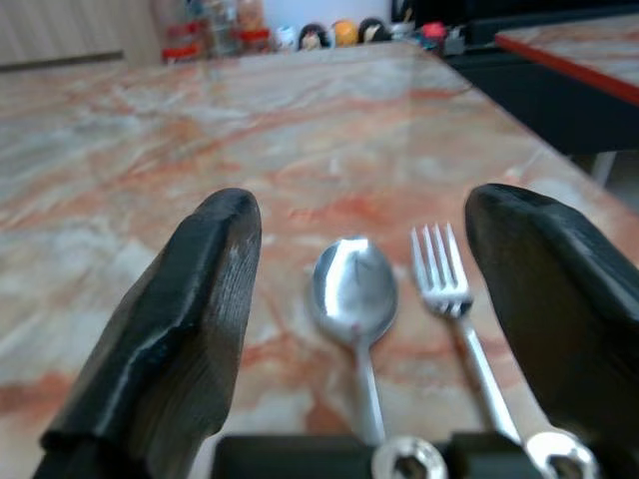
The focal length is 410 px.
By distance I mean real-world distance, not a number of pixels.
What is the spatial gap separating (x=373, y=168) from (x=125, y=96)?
0.576 metres

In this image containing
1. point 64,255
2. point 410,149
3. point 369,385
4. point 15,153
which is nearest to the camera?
point 369,385

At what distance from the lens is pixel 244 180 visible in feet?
1.075

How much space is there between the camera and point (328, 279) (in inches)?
7.62

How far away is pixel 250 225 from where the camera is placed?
0.285 feet

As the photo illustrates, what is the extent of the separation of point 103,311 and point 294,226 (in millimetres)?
118

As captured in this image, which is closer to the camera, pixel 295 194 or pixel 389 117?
pixel 295 194

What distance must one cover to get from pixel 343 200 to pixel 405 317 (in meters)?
0.121

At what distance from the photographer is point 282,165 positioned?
1.139 ft

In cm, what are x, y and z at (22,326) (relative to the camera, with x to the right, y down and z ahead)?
(-15.1, 4.7, 20.4)

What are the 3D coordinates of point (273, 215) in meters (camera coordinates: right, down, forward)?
(-0.031, -0.014, 0.273)

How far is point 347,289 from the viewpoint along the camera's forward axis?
0.610ft

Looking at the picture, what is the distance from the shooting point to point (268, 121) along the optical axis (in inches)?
17.86

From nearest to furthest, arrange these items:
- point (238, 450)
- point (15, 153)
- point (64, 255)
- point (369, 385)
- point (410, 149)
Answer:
1. point (238, 450)
2. point (369, 385)
3. point (64, 255)
4. point (410, 149)
5. point (15, 153)

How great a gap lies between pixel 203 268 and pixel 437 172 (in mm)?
272

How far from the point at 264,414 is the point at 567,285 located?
0.385 ft

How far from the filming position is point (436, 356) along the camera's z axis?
0.160 metres

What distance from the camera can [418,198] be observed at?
0.274 meters

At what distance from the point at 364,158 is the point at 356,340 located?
0.213m

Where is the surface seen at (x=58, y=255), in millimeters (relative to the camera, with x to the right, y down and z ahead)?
(-170, 14, 262)

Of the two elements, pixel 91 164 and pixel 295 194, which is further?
pixel 91 164

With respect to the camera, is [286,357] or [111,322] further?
[286,357]

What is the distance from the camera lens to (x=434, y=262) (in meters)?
0.205
